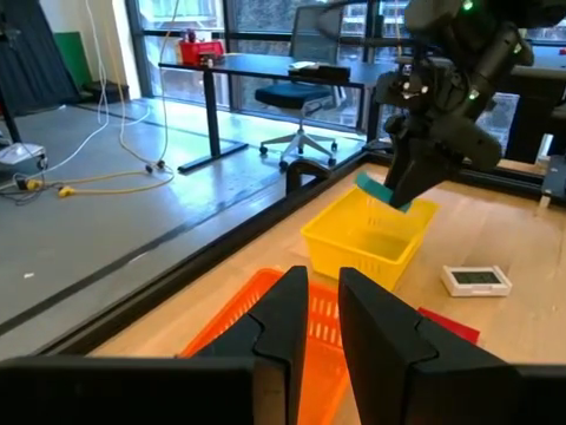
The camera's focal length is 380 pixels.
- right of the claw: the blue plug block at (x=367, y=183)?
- yes
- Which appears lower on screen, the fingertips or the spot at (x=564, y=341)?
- the spot at (x=564, y=341)
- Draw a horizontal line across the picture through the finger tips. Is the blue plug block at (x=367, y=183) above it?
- yes
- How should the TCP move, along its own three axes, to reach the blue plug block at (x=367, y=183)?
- right by 3.1in, down by 2.1in, forward by 12.2in
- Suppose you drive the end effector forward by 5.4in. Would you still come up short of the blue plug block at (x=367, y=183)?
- yes
